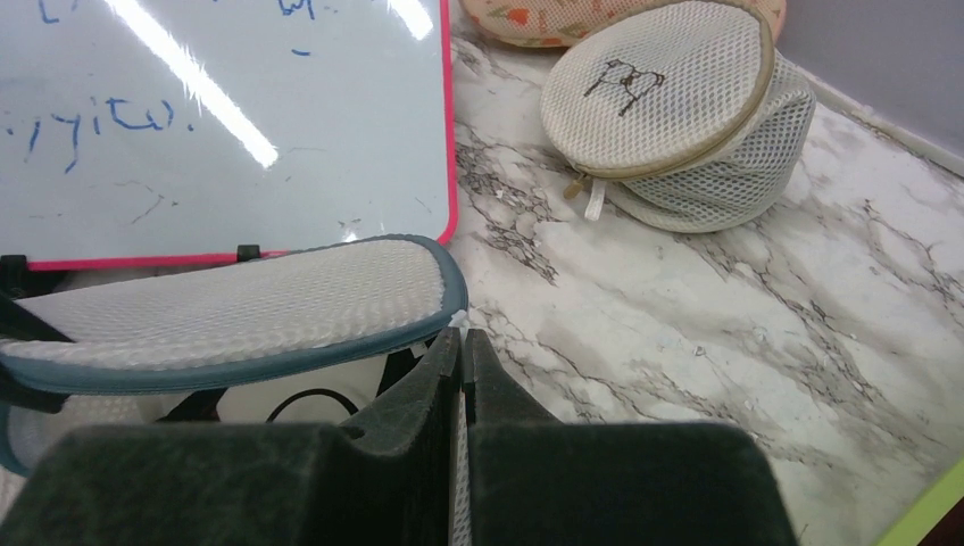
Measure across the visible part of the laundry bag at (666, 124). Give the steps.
Actual size ≈ 16.2 cm
Edge pixels: (566, 157), (805, 80)
Size in pixels = √((805 − 566)² + (157 − 80)²) = 251 px
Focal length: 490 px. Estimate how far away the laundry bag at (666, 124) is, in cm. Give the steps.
Depth = focal length × actual size / size in pixels = 490 × 16.2 / 251 = 31.6 cm
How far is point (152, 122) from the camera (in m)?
0.32
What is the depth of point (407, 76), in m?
0.34
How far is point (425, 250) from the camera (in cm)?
20.0
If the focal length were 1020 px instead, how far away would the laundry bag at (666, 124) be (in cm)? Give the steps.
Depth = focal length × actual size / size in pixels = 1020 × 16.2 / 251 = 65.8 cm
